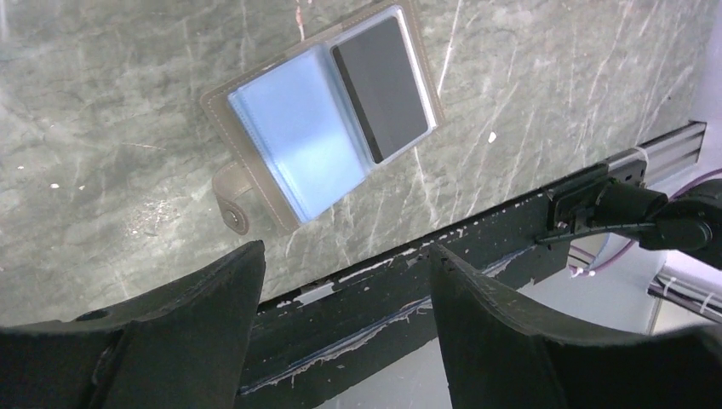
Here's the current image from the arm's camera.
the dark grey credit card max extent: 3 in
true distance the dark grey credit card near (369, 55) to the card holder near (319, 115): 2 in
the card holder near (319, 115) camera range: 9 in
